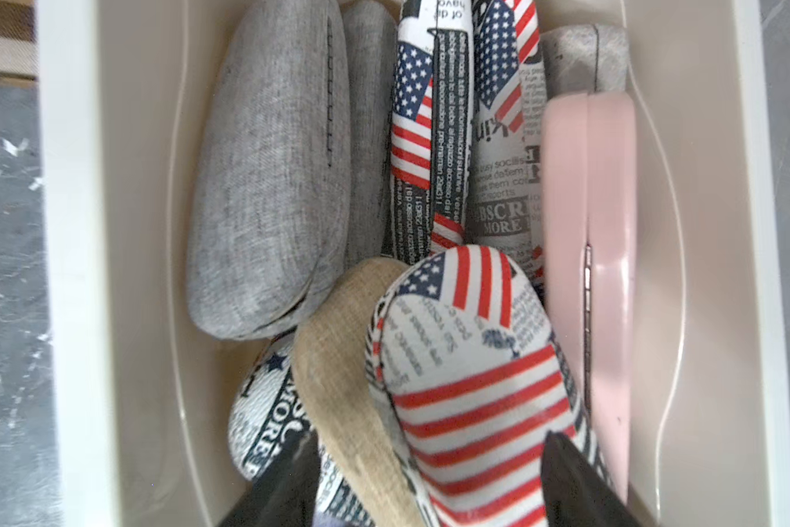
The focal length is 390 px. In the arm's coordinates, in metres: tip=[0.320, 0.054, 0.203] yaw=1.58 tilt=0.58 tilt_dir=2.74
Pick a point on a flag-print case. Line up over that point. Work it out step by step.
Flag-print case: pixel (472, 408)
Spot straight below the gripper: (432, 436)
Error right in the picture ≈ 0.011 m
Error up in the picture ≈ 0.006 m
Picture right, in the arm's axes = (cos(yaw), sin(yaw)) = (cos(1.58), sin(1.58)) = (-0.009, 1.000)
Picture up, in the arm's axes = (-sin(yaw), cos(yaw)) = (-1.000, -0.009)
Move = error right * picture right + error up * picture up = 0.011 * (-0.009, 1.000) + 0.006 * (-1.000, -0.009) = (-0.006, 0.011) m
Target = tip + move = (0.320, 0.054) + (-0.006, 0.011) = (0.314, 0.065) m
Distance to move = sqrt((-0.006)^2 + 0.011^2) = 0.013 m
Lined up before the move (within 0.02 m)? 0.013 < 0.02, so yes
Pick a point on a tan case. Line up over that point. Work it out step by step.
Tan case: pixel (345, 359)
Spot straight below the gripper: (432, 436)
Error right in the picture ≈ -0.022 m
Error up in the picture ≈ 0.013 m
Picture right, in the arm's axes = (cos(yaw), sin(yaw)) = (cos(1.58), sin(1.58)) = (-0.009, 1.000)
Picture up, in the arm's axes = (-sin(yaw), cos(yaw)) = (-1.000, -0.009)
Move = error right * picture right + error up * picture up = -0.022 * (-0.009, 1.000) + 0.013 * (-1.000, -0.009) = (-0.013, -0.022) m
Target = tip + move = (0.320, 0.054) + (-0.013, -0.022) = (0.307, 0.032) m
Distance to move = sqrt((-0.013)^2 + (-0.022)^2) = 0.026 m
Lined up before the move (within 0.02 m)? 0.026 >= 0.02, so no
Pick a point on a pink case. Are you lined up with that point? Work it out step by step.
Pink case: pixel (605, 251)
Spot straight below the gripper: (432, 436)
Error right in the picture ≈ 0.060 m
Error up in the picture ≈ 0.045 m
Picture right, in the arm's axes = (cos(yaw), sin(yaw)) = (cos(1.58), sin(1.58)) = (-0.009, 1.000)
Picture up, in the arm's axes = (-sin(yaw), cos(yaw)) = (-1.000, -0.009)
Move = error right * picture right + error up * picture up = 0.060 * (-0.009, 1.000) + 0.045 * (-1.000, -0.009) = (-0.046, 0.060) m
Target = tip + move = (0.320, 0.054) + (-0.046, 0.060) = (0.274, 0.114) m
Distance to move = sqrt((-0.046)^2 + 0.060^2) = 0.076 m
Lined up (within 0.02 m)? 0.076 >= 0.02, so no
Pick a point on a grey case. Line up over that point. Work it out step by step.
Grey case: pixel (274, 150)
Spot straight below the gripper: (432, 436)
Error right in the picture ≈ -0.044 m
Error up in the picture ≈ 0.074 m
Picture right, in the arm's axes = (cos(yaw), sin(yaw)) = (cos(1.58), sin(1.58)) = (-0.009, 1.000)
Picture up, in the arm's axes = (-sin(yaw), cos(yaw)) = (-1.000, -0.009)
Move = error right * picture right + error up * picture up = -0.044 * (-0.009, 1.000) + 0.074 * (-1.000, -0.009) = (-0.074, -0.045) m
Target = tip + move = (0.320, 0.054) + (-0.074, -0.045) = (0.246, 0.009) m
Distance to move = sqrt((-0.074)^2 + (-0.045)^2) = 0.087 m
Lined up before the move (within 0.02 m)? 0.087 >= 0.02, so no
